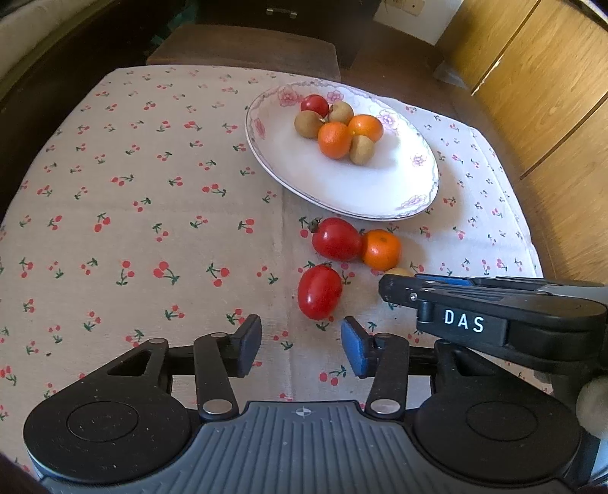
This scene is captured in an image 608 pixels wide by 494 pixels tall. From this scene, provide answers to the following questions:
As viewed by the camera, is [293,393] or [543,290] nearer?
[543,290]

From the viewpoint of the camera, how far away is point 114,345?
0.486ft

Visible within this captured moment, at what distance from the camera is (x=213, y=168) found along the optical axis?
0.23 meters

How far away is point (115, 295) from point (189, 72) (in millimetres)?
288

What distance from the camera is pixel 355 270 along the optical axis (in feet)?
0.72

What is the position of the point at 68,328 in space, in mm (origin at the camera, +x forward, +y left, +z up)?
(140, 159, -48)

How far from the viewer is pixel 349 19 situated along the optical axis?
649 mm

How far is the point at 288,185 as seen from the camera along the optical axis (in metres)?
0.19

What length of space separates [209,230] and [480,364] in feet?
0.61

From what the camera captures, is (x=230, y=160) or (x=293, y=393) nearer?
(x=293, y=393)

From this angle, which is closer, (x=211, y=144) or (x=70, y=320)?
(x=70, y=320)

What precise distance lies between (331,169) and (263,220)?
8.4 centimetres

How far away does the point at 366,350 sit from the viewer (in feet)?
0.33

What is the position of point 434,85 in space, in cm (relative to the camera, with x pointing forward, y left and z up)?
(99.7, -58.6, 76.4)

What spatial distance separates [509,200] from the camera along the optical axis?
31.7cm

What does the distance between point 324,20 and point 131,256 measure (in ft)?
2.95

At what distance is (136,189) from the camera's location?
198 mm

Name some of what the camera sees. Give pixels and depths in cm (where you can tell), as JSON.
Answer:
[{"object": "brown fruit", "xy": [399, 272]}, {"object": "cherry-print cloth", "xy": [152, 228], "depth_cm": 18.9}]
